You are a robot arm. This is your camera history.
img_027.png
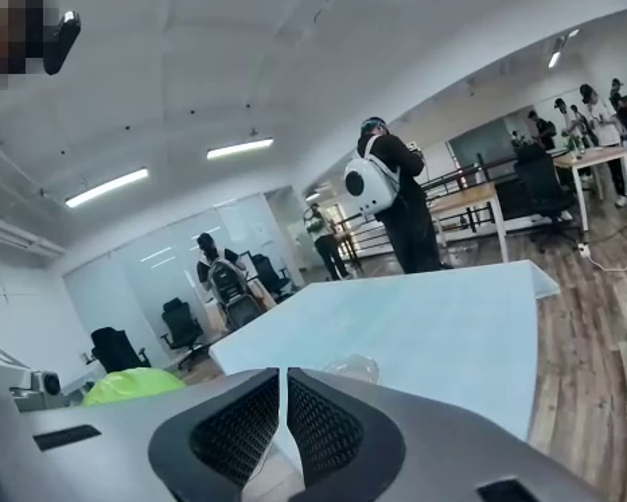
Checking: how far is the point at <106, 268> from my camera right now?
2.23 m.

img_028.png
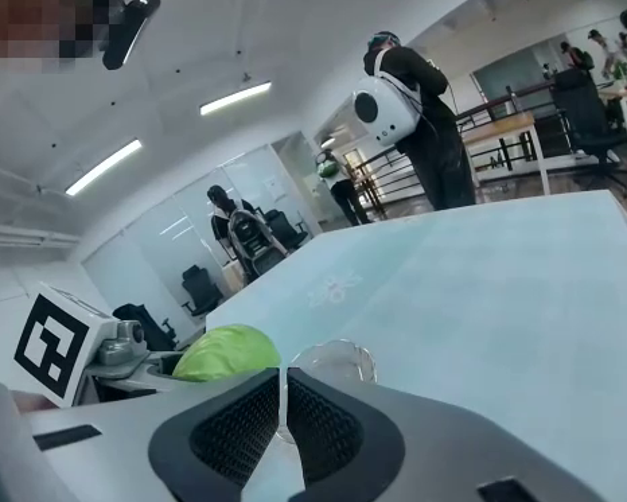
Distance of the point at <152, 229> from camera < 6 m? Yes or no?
Yes.

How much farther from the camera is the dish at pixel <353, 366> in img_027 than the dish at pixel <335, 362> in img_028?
0.18 m.

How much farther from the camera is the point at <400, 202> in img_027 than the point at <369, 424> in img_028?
1.40 m.

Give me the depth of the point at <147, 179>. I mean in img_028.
2.57 m.

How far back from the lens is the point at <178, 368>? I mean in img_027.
2.41 m.

